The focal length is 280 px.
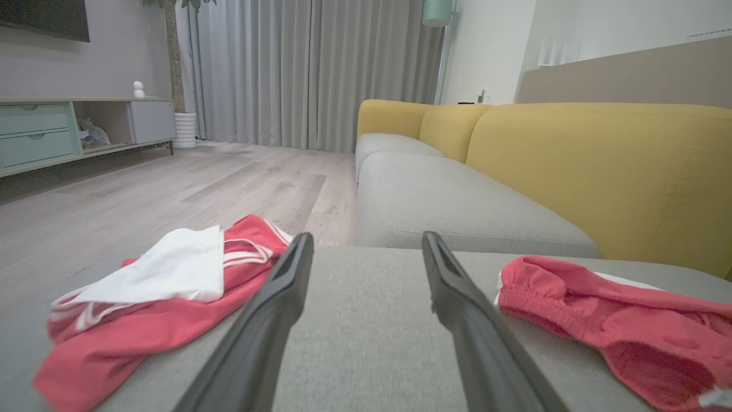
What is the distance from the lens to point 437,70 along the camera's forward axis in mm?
3356

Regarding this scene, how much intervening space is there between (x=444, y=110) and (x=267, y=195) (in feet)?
4.737

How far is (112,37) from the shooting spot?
2.084 meters

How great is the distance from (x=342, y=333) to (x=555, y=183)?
923 millimetres

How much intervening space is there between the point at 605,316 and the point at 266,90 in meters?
3.759

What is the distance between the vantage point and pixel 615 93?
1.037m

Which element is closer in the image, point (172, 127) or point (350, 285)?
point (350, 285)

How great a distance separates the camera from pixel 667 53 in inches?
33.16

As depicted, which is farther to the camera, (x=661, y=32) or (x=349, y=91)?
(x=349, y=91)

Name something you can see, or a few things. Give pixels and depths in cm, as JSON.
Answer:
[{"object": "low TV cabinet", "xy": [68, 125], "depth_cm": 151.7}, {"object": "pale wood floor", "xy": [171, 194], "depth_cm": 161.0}]

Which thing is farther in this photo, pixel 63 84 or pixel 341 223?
pixel 63 84

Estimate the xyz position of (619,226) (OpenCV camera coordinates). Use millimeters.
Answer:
(620, 19, 666)

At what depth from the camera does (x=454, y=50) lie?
287.1 cm

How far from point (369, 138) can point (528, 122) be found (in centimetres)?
135.7

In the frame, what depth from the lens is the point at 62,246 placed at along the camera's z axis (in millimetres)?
1004

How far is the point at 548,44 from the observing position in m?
1.598

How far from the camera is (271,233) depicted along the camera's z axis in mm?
388

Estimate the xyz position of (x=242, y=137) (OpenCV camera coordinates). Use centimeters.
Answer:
(-156.3, -102.1, 349.2)
